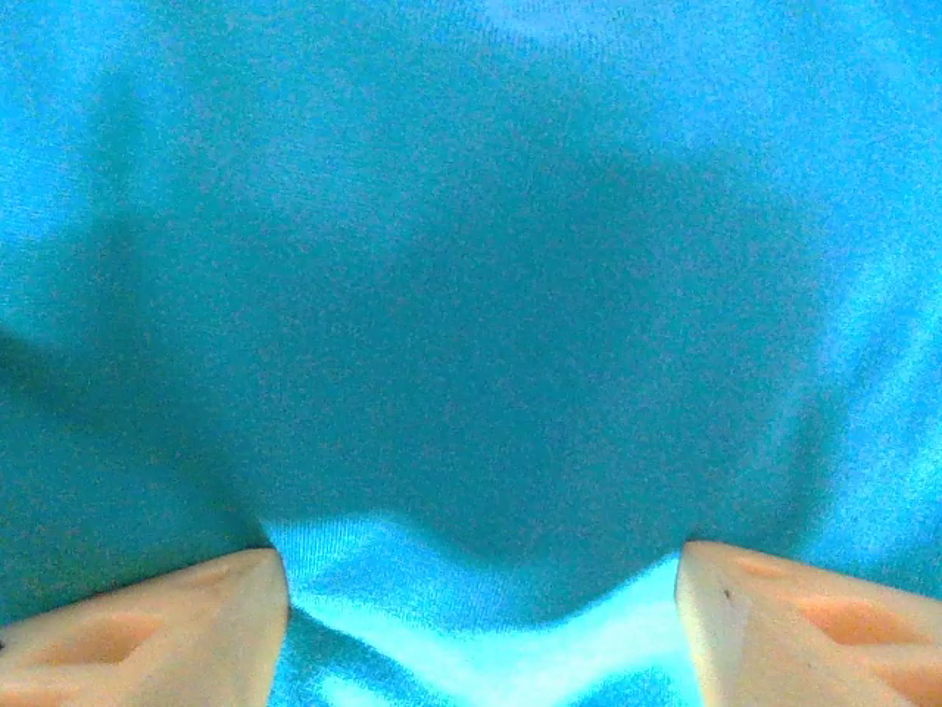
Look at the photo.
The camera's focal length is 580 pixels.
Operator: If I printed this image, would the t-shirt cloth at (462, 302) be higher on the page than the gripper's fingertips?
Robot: yes
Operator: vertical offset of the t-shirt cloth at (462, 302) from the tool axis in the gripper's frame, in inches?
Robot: up: 1.7
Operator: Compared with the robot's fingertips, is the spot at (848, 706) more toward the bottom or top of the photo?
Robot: bottom
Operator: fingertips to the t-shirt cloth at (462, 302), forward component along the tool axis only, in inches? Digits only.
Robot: 0.4
